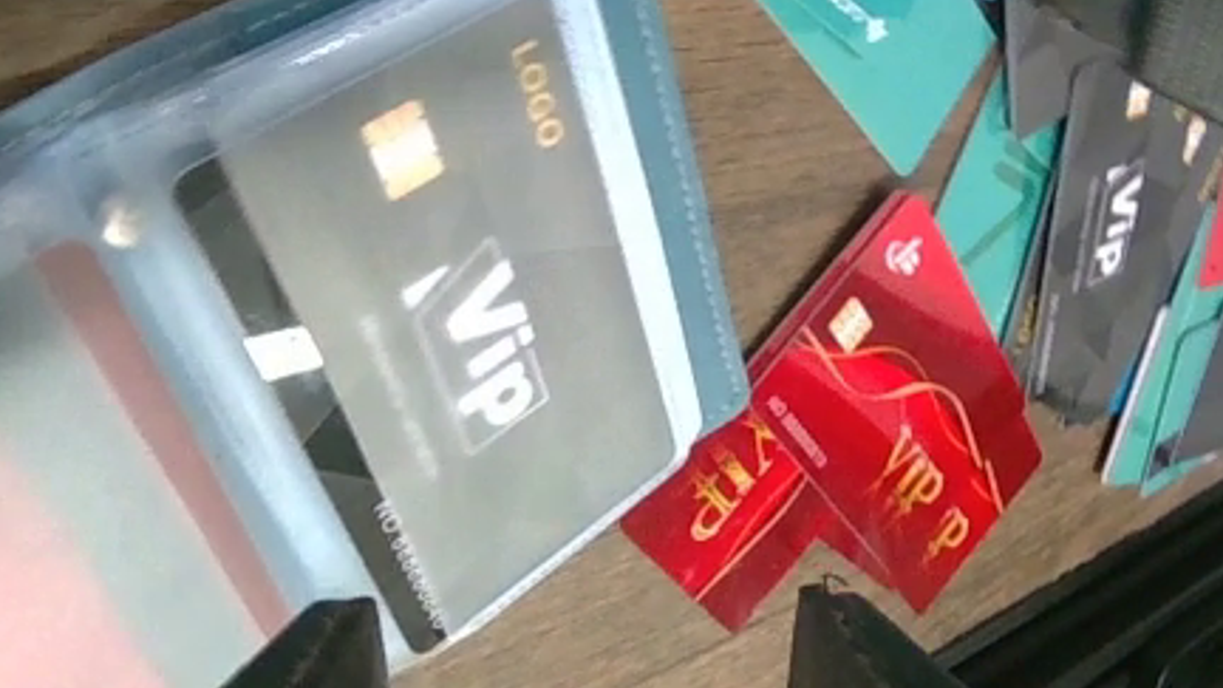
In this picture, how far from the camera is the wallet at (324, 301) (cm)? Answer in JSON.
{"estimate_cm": 14.0}
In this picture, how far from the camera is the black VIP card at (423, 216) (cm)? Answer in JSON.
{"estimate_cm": 14.5}
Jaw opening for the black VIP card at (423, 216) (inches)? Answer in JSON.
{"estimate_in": 2.1}
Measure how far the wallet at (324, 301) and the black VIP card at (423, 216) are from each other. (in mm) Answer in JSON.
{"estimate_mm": 17}
